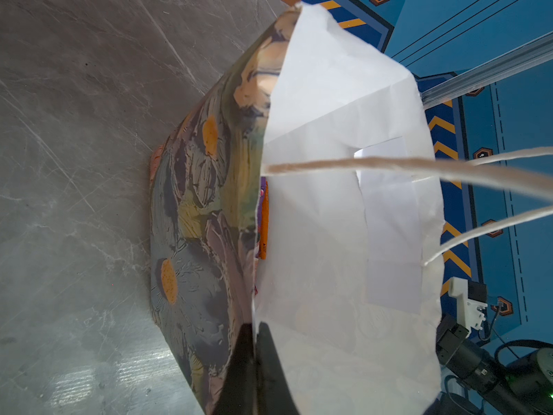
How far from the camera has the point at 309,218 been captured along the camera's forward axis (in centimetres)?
27.9

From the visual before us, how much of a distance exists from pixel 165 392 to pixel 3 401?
0.158 meters

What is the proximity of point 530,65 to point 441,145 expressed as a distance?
0.814 ft

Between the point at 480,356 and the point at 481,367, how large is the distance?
0.57 inches

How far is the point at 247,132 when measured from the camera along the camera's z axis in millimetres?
83

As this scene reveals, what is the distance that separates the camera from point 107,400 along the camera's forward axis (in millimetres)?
257

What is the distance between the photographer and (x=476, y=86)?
74.3cm

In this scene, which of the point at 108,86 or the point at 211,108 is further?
the point at 108,86

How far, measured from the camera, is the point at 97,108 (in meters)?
0.274

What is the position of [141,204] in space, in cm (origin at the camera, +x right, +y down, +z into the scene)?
(-18.1, -0.3, 29.4)

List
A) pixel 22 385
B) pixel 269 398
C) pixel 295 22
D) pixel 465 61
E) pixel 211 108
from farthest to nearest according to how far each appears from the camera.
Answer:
1. pixel 465 61
2. pixel 22 385
3. pixel 211 108
4. pixel 295 22
5. pixel 269 398

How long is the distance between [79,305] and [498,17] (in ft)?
3.066

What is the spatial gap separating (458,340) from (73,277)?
0.551m

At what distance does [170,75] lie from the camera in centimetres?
33.1

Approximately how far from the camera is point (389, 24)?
557 mm

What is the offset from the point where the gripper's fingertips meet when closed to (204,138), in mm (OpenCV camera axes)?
(-30, -84, 26)

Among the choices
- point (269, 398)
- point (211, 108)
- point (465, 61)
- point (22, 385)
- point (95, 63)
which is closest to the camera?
point (269, 398)

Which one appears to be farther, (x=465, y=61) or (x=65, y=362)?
(x=465, y=61)

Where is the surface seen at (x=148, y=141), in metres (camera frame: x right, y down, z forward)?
(-0.178, -0.085, 0.306)

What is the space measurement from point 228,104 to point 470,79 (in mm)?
936

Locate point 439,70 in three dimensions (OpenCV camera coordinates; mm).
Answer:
(480, -381, 732)

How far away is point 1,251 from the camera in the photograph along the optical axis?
0.707 feet

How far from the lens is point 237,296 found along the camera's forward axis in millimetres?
95

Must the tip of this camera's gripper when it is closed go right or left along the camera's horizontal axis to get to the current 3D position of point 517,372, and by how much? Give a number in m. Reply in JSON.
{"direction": "right", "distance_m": 0.344}

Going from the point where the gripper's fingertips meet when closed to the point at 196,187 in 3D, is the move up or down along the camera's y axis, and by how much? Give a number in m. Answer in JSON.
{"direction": "up", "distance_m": 0.060}

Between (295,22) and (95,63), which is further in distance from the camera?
(95,63)

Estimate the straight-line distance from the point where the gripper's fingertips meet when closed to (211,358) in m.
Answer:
0.049
